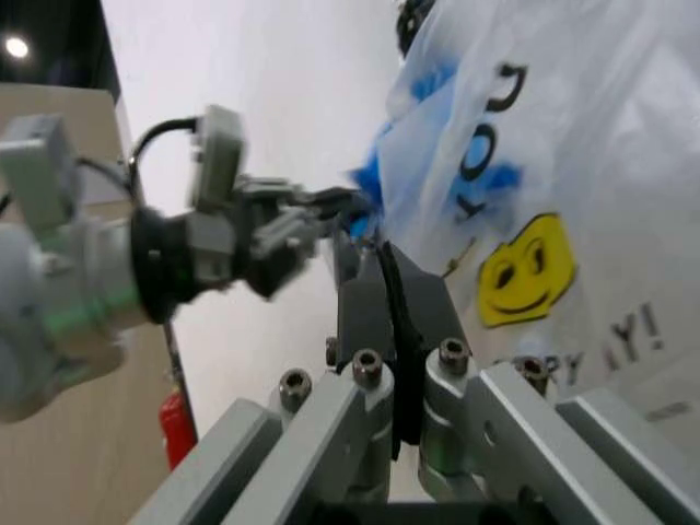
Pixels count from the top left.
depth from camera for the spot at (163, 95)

0.785 m

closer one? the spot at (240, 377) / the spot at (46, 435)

the spot at (240, 377)

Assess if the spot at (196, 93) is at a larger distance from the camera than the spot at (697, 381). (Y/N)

Y

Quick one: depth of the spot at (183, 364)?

0.876 m

